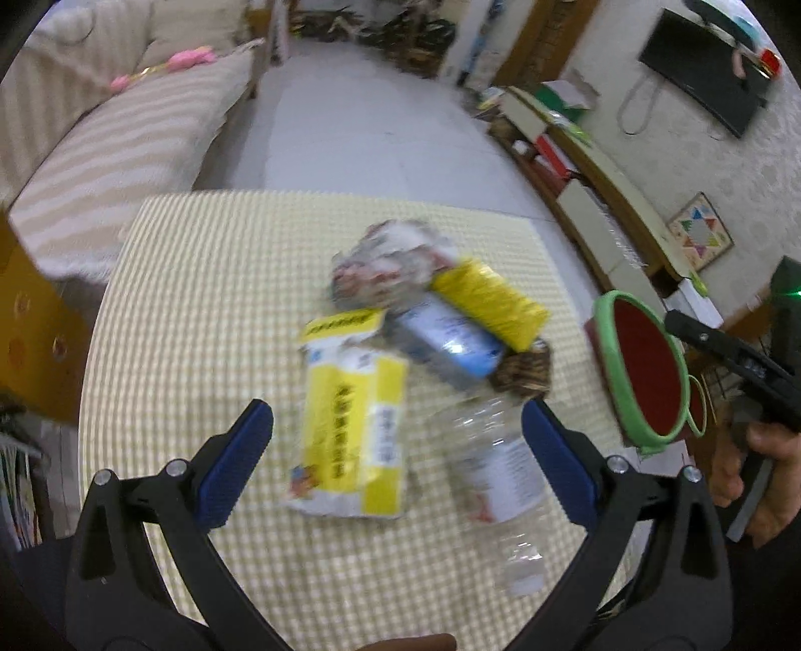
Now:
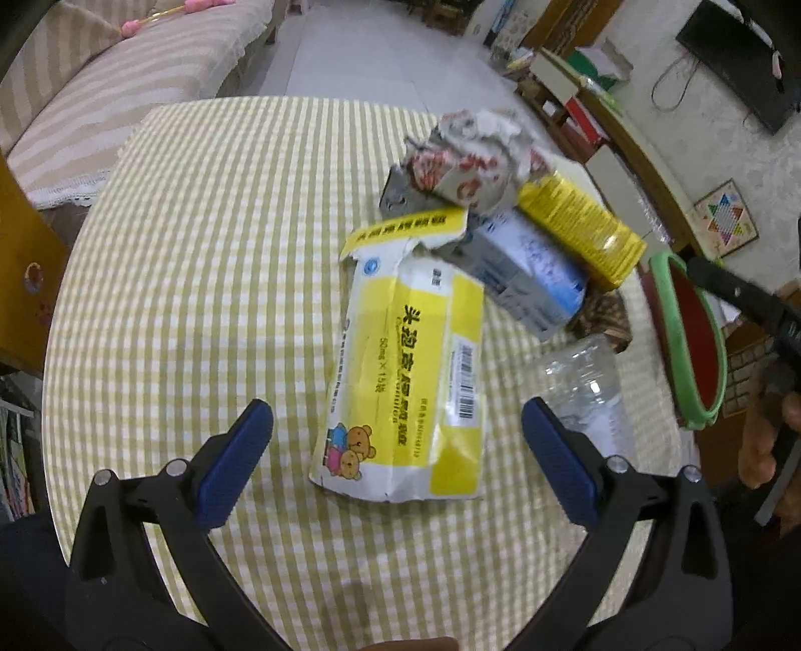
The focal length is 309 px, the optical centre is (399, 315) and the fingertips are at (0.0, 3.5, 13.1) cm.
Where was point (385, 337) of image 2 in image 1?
[325, 407]
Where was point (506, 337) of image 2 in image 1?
[432, 397]
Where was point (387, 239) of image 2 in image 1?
[326, 334]
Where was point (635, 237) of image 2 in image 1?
[537, 309]
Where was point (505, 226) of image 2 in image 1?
[426, 311]
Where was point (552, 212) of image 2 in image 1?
[464, 295]
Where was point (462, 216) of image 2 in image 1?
[377, 317]
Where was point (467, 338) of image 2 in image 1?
[388, 404]
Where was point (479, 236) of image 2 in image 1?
[402, 323]
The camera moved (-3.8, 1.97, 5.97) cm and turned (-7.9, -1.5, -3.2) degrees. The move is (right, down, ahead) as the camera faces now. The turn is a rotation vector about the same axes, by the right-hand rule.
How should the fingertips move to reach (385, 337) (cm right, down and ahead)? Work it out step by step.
Match in image 1: (325, 407)
Lens distortion: too large to triangulate
Depth by eye ~ 13.0 cm
Right of the camera = (x - centre x) * depth / focal length = (385 - 399) * 13.0 / 309 = -0.6 cm
Down from the camera = (y - centre y) * depth / focal length = (337 - 315) * 13.0 / 309 = 0.9 cm
From the fingertips = (right, down, depth) - fingertips = (-0.6, 0.9, 13.0) - (0.0, 3.5, 13.1) = (-0.6, -2.6, -0.1) cm
Between the fingers? no
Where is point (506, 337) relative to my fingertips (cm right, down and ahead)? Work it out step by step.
Match in image 1: (432, 397)
Lens distortion: small
With the camera's turn undone = (432, 397) rotated by (7.9, 1.5, 3.2) degrees = (436, 355)
Shift in x = 436 - 506 = -70 px
Pixels from centre = 436 - 399 = 37 px
Depth = (focal length * move right - pixels from centre * move ahead) / shift = (309 * (-3.8) - 37 * 5.97) / (-70) = (-1174.2 - 220.89) / (-70) = -1395.09 / (-70) = 19.9 cm
Right of the camera ~ 7.2 cm
Down from the camera ~ 1.5 cm
From the fingertips = (right, down, depth) - fingertips = (7.2, 1.5, 19.9) - (0.0, 3.5, 13.1) = (7.2, -2.0, 6.8) cm
Between the fingers? no
